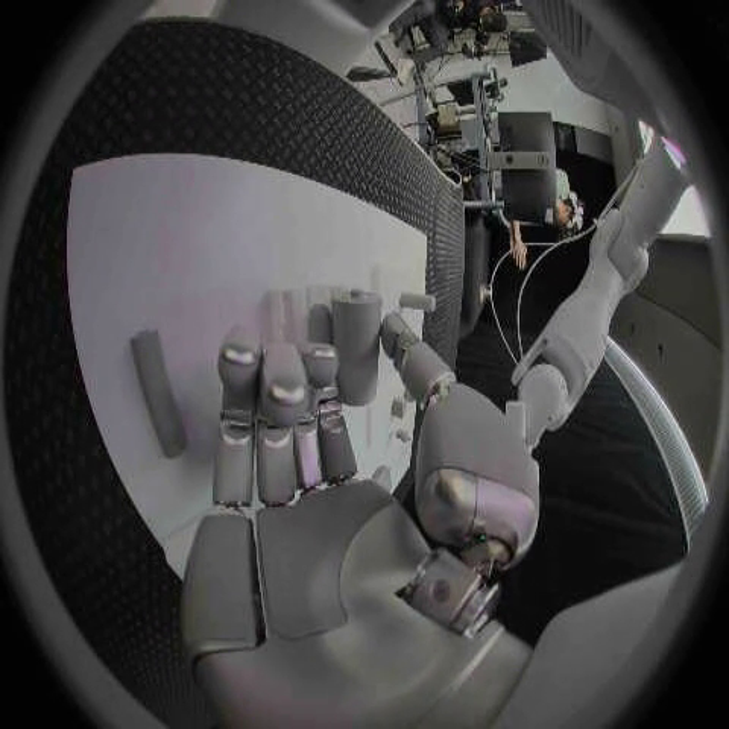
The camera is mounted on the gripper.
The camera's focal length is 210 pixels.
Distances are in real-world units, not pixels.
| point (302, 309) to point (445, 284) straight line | 15.3in |
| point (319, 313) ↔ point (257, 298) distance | 2.0in |
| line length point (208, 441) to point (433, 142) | 53.0in |
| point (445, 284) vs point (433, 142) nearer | point (445, 284) |
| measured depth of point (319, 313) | 6.0in |
